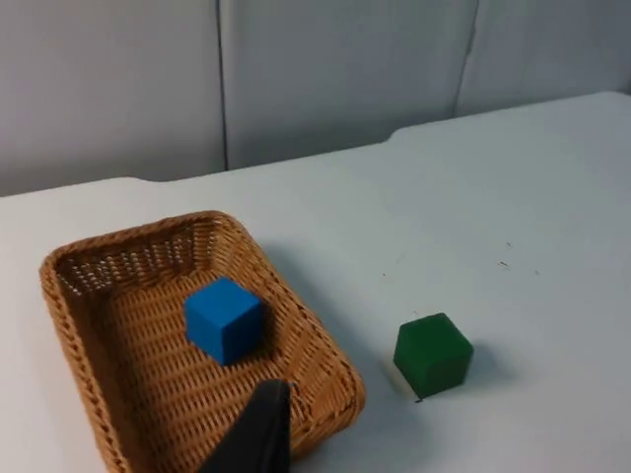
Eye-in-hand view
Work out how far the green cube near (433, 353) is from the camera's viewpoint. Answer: 53.4 cm
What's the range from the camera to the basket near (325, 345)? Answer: 51.0 cm
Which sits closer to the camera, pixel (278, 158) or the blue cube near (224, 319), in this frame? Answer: the blue cube near (224, 319)
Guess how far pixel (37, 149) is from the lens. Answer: 78.1 cm
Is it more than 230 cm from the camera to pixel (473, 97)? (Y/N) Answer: N
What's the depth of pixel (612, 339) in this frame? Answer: 63.8 cm
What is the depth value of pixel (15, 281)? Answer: 64.1 cm
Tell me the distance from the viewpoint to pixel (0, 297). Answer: 62.2 cm
